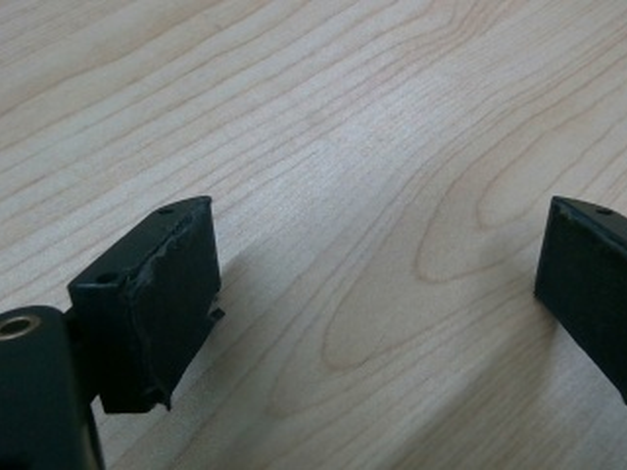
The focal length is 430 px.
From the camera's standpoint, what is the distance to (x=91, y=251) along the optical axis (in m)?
0.109

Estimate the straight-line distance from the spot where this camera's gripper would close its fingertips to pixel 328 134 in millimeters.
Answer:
35

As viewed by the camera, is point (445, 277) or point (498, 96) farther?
point (498, 96)

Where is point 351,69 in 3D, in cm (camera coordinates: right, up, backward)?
(1.2, 5.0, -12.8)

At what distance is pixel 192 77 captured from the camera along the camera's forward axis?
0.428ft

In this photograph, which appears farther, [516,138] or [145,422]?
[516,138]

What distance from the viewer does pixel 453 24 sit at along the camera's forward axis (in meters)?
0.134

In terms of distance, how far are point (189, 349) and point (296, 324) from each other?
0.085 feet

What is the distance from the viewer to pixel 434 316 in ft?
0.316

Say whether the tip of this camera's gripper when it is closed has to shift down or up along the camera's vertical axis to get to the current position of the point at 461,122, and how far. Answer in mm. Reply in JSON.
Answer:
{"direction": "up", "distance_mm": 34}

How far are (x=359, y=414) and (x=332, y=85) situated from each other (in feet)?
0.297

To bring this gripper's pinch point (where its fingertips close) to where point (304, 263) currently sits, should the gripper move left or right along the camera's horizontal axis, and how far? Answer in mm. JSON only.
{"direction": "left", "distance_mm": 21}

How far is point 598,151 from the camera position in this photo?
0.364 ft

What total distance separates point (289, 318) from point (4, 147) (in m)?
0.094

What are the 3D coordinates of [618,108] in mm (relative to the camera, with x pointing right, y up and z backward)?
(89, 37, -116)

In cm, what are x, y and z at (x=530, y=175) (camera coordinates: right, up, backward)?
(5.8, 1.6, -11.0)

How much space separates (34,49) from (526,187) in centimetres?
15.2

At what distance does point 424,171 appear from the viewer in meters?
0.112

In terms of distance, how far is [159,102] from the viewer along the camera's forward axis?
0.417ft

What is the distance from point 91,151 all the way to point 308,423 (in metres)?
0.092

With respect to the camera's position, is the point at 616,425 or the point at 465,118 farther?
the point at 465,118

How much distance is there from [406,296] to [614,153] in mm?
73

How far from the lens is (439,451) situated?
0.085 meters

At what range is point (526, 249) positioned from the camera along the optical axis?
101 millimetres

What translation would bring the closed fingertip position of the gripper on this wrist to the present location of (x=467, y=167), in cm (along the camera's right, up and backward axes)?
(2.2, 2.0, -0.1)
